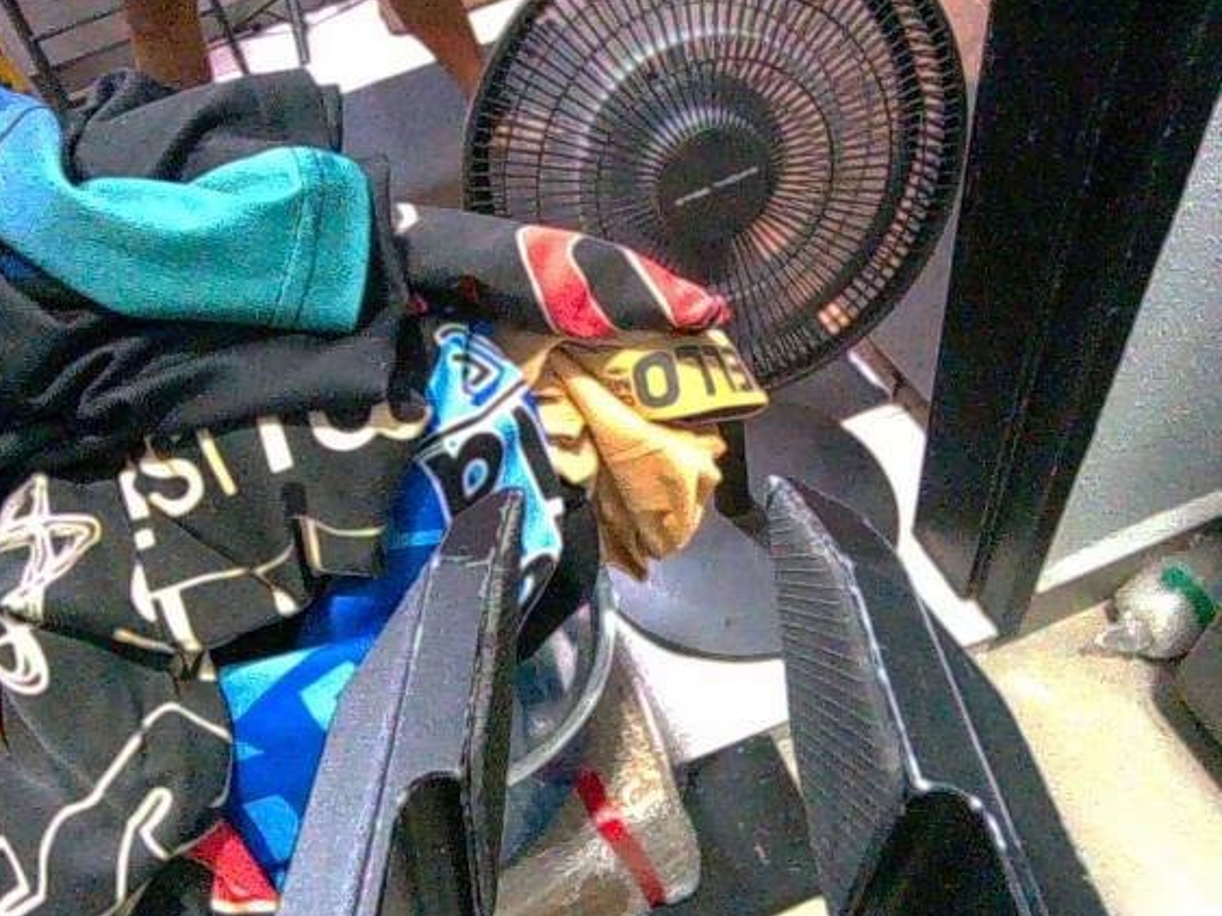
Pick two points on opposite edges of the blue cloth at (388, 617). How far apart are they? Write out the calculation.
True span ≈ 16.8 cm
Edges: (247, 841), (529, 395)
Span in the image = sqrt((529 - 247)^2 + (841 - 395)^2) = 528 px
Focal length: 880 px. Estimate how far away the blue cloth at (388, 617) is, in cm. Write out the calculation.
Depth = focal length * true span / span in the image = 880 * 16.8 / 528 = 28.0 cm
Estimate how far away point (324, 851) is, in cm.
6.4
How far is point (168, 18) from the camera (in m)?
1.199
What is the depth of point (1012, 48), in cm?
50.6
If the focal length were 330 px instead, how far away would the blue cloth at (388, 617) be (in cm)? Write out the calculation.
Depth = focal length * true span / span in the image = 330 * 16.8 / 528 = 10.5 cm
